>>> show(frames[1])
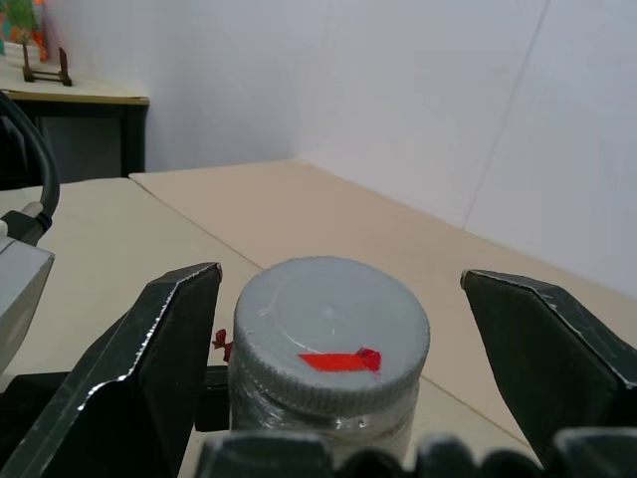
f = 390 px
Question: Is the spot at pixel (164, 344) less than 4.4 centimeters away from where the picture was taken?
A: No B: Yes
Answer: A

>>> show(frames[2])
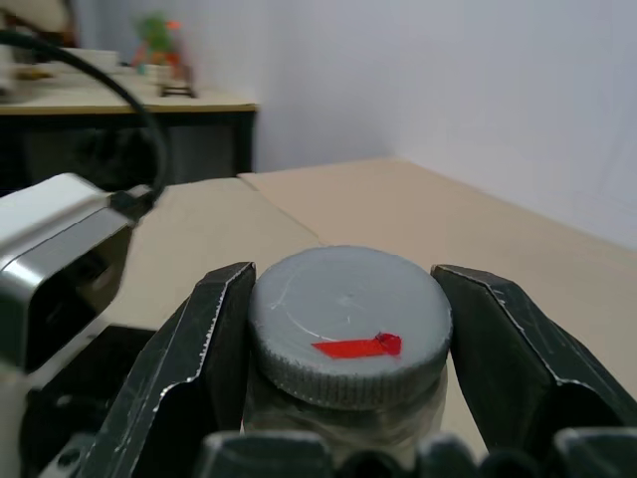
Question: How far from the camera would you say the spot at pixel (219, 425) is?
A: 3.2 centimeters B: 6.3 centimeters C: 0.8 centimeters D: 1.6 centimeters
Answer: B

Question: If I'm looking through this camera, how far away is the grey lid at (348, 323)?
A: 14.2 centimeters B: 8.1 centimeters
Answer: B

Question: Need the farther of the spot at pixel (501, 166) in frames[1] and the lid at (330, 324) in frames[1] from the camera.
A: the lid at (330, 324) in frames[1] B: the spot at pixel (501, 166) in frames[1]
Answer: B

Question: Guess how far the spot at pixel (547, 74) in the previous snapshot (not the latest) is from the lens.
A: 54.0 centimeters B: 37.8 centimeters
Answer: A

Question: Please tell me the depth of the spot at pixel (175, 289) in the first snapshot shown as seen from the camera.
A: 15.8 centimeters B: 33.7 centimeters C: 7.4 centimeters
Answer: C

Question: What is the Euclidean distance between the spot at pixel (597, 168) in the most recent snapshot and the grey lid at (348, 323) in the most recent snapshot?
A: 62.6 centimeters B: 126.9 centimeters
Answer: A

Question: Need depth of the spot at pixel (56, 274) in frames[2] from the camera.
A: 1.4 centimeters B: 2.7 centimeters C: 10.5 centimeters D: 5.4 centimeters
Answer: C

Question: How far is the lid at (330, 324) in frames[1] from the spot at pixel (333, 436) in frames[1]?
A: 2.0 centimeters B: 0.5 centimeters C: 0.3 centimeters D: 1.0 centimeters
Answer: A

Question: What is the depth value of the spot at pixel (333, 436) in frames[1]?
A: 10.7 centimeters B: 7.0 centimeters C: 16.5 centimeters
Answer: B

